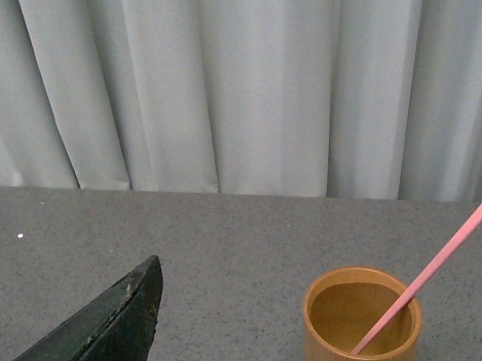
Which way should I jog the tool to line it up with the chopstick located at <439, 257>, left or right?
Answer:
right
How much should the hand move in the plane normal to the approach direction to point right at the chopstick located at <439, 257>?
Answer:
right: 9.2 centimeters, then down: 11.4 centimeters
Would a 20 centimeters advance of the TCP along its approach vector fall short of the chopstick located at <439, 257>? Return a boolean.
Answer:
false
